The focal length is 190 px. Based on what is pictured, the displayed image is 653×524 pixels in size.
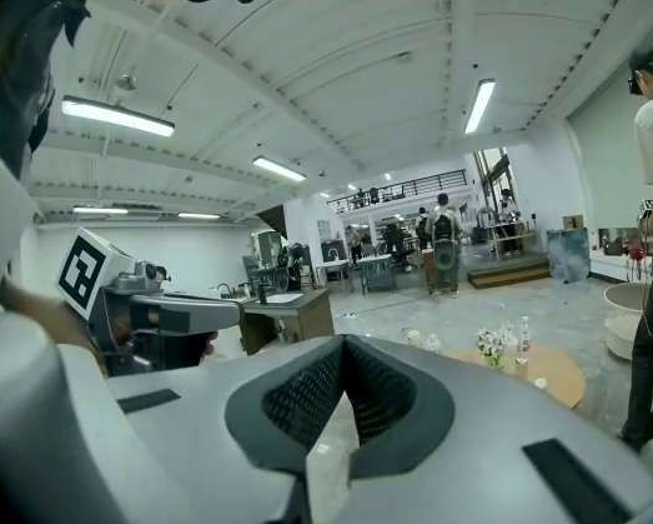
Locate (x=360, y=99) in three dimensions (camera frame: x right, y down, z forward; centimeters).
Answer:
(37.3, -202.2, 183.7)

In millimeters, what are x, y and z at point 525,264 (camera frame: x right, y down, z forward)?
(3514, 133, 2313)

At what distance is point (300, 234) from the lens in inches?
205.67

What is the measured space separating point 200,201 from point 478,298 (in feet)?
20.39

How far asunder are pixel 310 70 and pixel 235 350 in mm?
3381

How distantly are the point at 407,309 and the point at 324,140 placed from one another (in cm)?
291.1

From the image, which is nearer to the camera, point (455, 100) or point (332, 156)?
point (455, 100)

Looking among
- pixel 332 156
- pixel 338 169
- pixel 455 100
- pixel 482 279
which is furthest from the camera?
pixel 338 169

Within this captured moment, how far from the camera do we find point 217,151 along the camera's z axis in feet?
8.36

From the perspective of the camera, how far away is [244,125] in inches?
81.43

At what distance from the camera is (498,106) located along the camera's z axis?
5.295 feet

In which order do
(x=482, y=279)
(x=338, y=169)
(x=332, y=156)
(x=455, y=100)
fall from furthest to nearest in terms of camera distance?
(x=338, y=169) → (x=332, y=156) → (x=482, y=279) → (x=455, y=100)

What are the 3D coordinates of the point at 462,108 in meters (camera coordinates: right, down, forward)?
(1.944, -2.235, 1.795)

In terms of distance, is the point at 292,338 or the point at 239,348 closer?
the point at 292,338

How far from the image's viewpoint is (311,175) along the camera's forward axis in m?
4.18

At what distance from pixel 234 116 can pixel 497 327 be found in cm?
391.7

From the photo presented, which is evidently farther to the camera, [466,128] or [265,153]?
[265,153]

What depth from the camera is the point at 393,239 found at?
4.23 metres

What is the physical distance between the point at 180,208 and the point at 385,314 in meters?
5.25

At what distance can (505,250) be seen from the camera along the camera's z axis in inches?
128.92

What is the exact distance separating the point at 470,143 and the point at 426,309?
342.7 centimetres

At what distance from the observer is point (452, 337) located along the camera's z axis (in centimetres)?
168.0

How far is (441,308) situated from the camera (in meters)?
2.44
